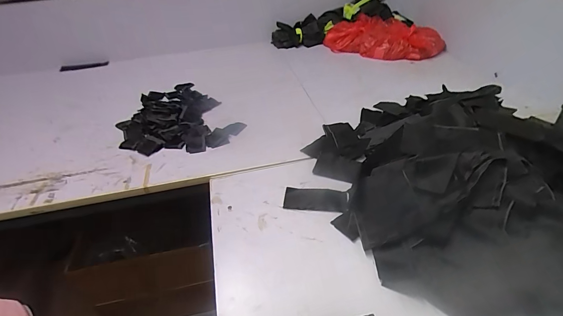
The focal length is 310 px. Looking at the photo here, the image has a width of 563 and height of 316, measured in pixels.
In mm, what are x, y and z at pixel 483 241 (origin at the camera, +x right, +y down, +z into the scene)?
(276, 115, 428)

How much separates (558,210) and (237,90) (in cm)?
129.6

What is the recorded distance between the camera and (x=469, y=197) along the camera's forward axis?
1.445 feet

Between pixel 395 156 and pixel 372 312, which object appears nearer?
pixel 372 312

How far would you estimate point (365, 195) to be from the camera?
0.556 metres

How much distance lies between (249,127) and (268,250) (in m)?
0.410

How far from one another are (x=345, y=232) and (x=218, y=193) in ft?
0.838

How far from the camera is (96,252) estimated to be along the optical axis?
0.868 meters

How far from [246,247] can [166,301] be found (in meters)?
0.608

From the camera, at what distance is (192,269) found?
90.8cm

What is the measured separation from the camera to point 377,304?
16.50 inches

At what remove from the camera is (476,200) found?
0.438 meters

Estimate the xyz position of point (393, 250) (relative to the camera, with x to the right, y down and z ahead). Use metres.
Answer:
(0.166, 0.138, 0.465)

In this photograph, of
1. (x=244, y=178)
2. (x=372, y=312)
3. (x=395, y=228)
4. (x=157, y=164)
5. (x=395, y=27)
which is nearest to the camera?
(x=372, y=312)

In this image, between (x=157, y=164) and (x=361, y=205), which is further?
(x=157, y=164)

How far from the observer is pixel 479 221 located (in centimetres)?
43.4

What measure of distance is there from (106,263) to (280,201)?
0.587 metres

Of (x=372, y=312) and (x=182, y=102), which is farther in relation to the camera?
(x=182, y=102)

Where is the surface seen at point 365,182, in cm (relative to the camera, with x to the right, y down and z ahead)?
(15.3, 4.4, 57.1)

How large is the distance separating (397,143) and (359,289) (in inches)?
10.71

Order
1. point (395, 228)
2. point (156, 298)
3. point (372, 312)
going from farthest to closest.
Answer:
1. point (156, 298)
2. point (395, 228)
3. point (372, 312)

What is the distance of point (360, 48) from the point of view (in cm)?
117.8

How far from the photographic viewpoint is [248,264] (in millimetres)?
479
